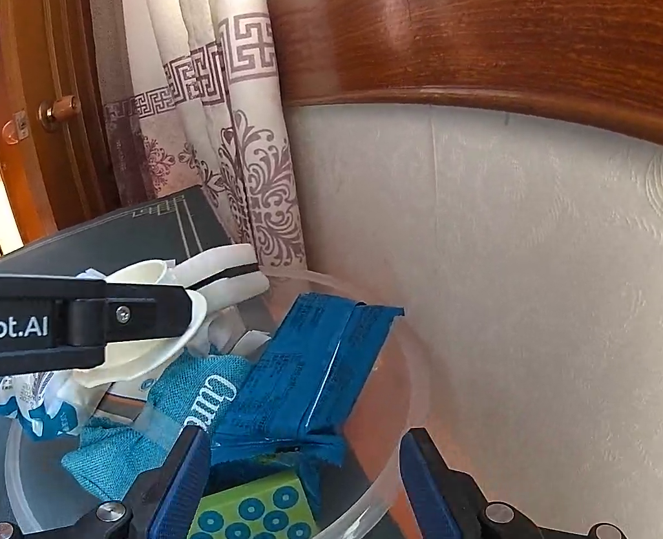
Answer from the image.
Operator: Which one is less deep in the scene, the surface at (57,380) or the surface at (327,242)?
Robot: surface at (57,380)
Operator: What is the Euclidean distance between the surface at (203,64) and the surface at (408,412)? Give it in cm.
Robot: 27.9
Operator: So how far away from us is the surface at (428,206) in this picture? Give it in cm.
Robot: 16.6
Operator: How far is the surface at (26,247) from where the picture was taken? Give it in cm.
Robot: 52.1
